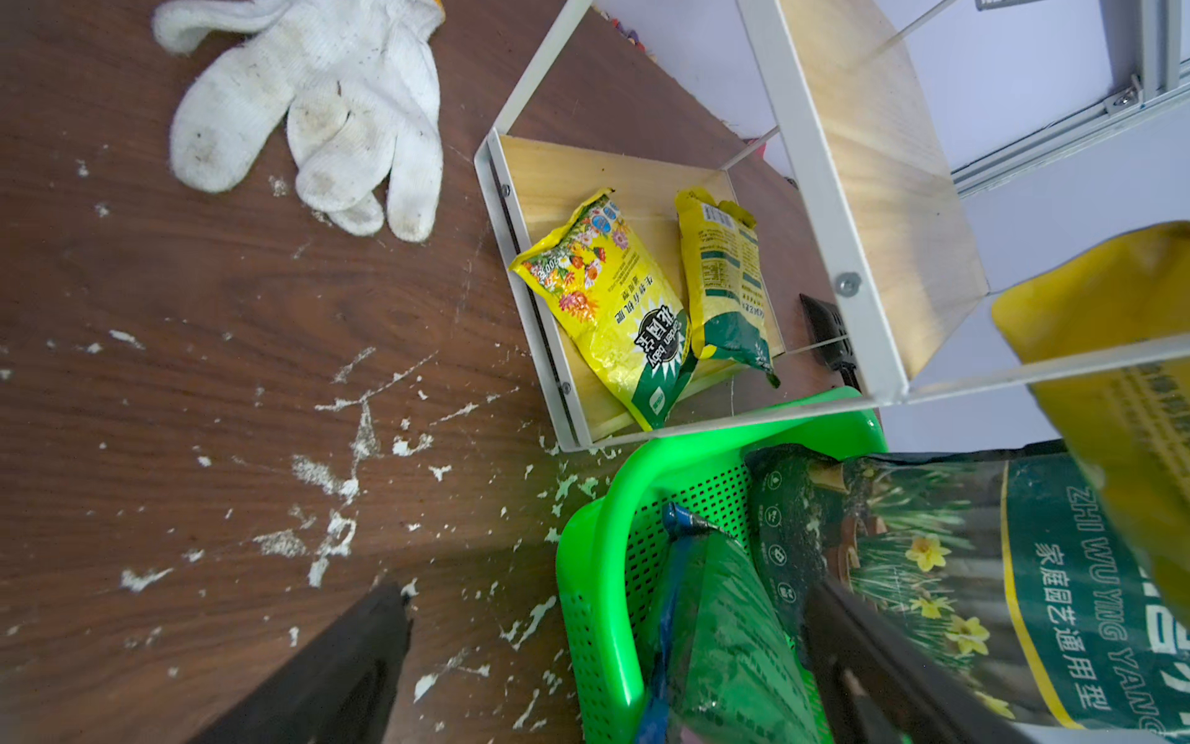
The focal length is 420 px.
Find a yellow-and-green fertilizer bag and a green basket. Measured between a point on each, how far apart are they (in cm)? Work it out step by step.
Yellow-and-green fertilizer bag: at (589, 267), depth ≈ 25.8 cm
Green basket: at (597, 546), depth ≈ 17.8 cm
Offset across the image ≈ 12.9 cm
Depth offset = 25.8 - 17.8 = 8.0 cm
Total distance = √(offset across the image² + depth offset²) = √(12.9² + 8.0²) = 15.2 cm
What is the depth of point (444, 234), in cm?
26.9
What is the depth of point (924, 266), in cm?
18.0
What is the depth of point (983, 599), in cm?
26.4
